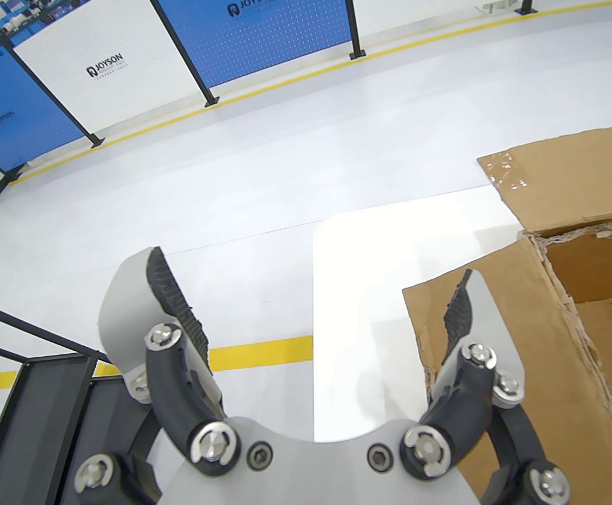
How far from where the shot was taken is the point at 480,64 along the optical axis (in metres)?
1.94

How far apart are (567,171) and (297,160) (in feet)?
5.55

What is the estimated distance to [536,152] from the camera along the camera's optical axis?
27.3 centimetres

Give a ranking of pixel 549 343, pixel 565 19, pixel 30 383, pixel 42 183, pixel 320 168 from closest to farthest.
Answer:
1. pixel 549 343
2. pixel 30 383
3. pixel 320 168
4. pixel 565 19
5. pixel 42 183

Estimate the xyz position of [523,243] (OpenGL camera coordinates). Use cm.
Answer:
(18.3, 0.8, -23.0)

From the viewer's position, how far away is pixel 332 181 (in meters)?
1.62

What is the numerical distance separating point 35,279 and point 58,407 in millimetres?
1526

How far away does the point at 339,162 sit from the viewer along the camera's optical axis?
1.70 m

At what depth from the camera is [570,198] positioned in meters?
0.23

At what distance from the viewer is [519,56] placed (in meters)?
1.88

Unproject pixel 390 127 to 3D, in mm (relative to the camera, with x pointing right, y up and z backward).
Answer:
(527, 777, -1767)

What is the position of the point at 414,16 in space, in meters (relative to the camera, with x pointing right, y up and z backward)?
(0.884, 1.937, -2.254)

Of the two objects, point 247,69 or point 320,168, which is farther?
point 247,69

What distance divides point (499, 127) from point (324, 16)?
168.1 centimetres

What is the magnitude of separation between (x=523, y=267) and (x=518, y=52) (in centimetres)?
259.8

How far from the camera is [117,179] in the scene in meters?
2.39

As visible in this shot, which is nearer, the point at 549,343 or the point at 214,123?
the point at 549,343

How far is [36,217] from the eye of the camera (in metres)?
2.46

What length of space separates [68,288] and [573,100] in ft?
10.46

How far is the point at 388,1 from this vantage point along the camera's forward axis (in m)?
2.17

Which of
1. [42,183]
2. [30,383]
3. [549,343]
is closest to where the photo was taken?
[549,343]

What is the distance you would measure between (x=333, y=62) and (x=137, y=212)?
2.09m

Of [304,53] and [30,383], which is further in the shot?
[304,53]
